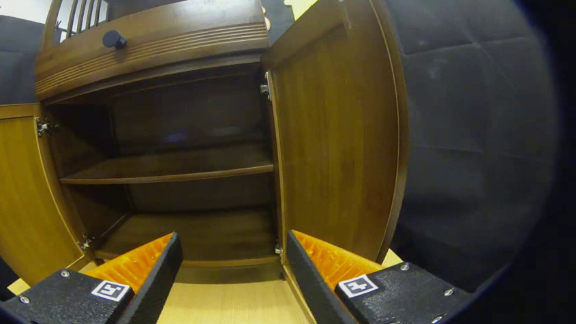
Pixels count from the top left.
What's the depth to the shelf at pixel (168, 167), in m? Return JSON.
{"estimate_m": 0.432}
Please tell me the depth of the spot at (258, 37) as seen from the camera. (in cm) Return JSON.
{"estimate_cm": 31.5}
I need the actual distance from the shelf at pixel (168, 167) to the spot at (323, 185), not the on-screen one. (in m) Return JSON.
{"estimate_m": 0.363}
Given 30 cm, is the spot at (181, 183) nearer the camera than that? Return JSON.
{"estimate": false}
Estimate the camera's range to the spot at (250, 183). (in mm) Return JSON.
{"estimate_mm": 808}
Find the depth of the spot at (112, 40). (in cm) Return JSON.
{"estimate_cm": 22.1}
